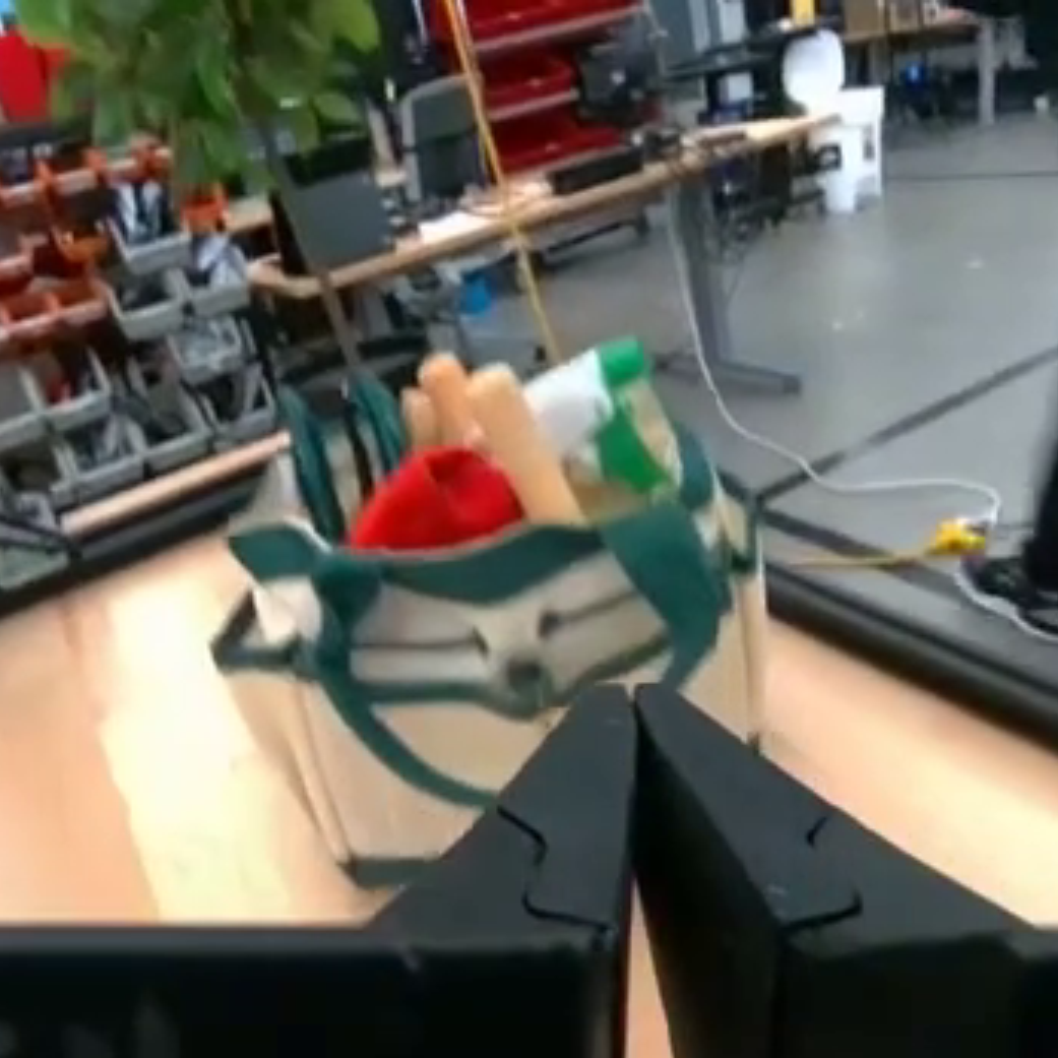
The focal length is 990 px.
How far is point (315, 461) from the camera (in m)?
0.409
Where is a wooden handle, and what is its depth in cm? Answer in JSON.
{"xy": [510, 431], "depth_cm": 31.7}
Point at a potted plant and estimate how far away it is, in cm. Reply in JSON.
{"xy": [211, 74], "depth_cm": 56.4}
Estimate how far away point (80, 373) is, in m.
2.237
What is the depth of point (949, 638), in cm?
39.9
